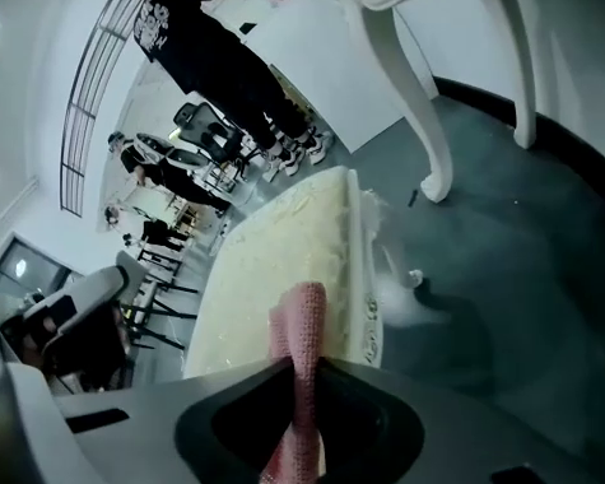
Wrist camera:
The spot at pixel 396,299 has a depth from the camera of 19 inches.
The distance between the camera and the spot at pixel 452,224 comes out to 18 inches.
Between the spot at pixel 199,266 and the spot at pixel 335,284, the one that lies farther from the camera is the spot at pixel 199,266.
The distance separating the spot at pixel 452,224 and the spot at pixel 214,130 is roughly 99 inches.
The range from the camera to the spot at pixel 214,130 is 81 inches.
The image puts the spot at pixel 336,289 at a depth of 5 inches.
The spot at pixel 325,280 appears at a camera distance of 5 inches.
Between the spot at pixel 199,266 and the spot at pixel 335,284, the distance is 89 inches.
